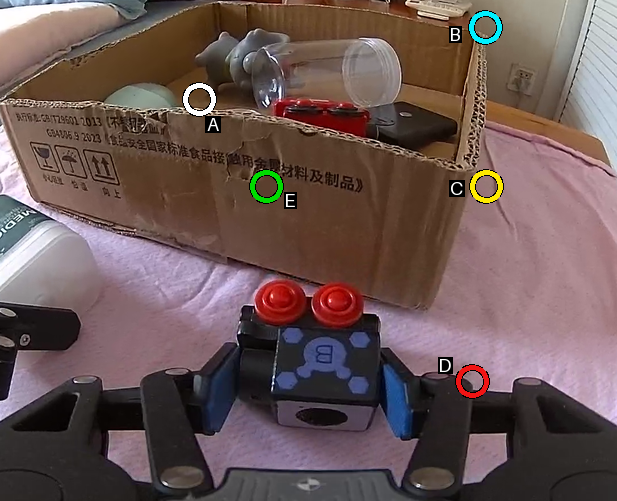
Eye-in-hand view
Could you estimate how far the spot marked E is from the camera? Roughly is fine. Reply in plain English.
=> Somewhere near 0.16 m.
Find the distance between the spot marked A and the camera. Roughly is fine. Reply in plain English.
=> Close to 0.31 m.
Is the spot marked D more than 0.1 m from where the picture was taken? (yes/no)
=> yes
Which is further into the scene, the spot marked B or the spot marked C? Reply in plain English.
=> The more distant is the spot marked B.
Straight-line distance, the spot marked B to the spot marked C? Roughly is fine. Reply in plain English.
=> My estimate is 1.05 m.
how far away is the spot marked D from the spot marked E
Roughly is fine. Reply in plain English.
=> I get 0.12 m.
